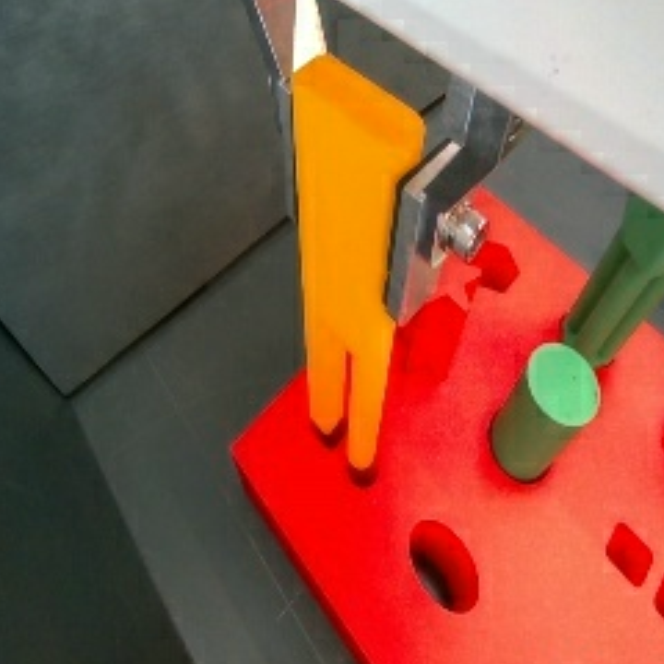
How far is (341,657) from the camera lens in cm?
23.6

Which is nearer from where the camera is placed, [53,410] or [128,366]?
[53,410]

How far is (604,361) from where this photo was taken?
0.824 feet

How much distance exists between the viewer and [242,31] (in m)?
0.33

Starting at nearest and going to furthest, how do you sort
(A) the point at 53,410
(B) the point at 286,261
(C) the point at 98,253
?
(A) the point at 53,410
(C) the point at 98,253
(B) the point at 286,261

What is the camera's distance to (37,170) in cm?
27.3

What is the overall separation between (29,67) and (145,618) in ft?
0.84

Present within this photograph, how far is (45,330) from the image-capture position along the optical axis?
28.5 centimetres

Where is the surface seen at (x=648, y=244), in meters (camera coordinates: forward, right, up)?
(0.187, 0.138, 0.028)

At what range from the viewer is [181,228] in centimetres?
32.5

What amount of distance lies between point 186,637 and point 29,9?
29.8cm

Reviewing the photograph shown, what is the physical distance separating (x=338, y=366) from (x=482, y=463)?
0.317ft

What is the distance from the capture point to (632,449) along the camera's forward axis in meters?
0.24

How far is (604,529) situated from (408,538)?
0.10 meters

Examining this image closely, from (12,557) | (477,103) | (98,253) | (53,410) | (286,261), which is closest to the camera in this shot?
(477,103)

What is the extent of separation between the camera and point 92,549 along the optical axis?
0.724 ft

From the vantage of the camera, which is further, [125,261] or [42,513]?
[125,261]

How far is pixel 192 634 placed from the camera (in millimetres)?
240

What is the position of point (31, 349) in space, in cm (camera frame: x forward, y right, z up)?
(28.2, -19.8, -0.9)

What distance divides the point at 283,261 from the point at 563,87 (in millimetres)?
300

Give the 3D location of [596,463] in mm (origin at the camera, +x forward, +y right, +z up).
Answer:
(234, 143, -54)

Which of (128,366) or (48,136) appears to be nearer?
(48,136)

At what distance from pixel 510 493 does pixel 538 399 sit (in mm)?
53
